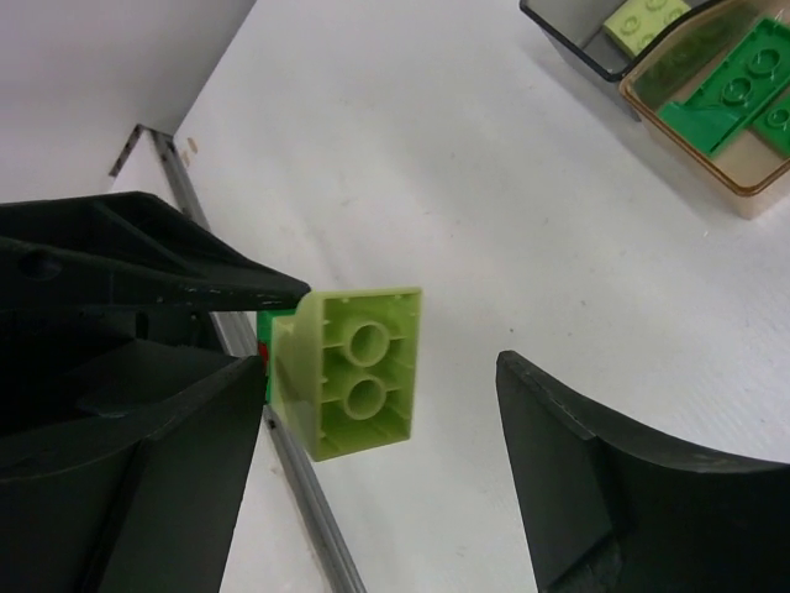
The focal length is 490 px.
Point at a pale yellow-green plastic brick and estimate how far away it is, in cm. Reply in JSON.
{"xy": [352, 372], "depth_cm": 14.0}
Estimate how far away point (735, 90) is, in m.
0.25
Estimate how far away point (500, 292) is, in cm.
32.8
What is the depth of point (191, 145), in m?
0.58
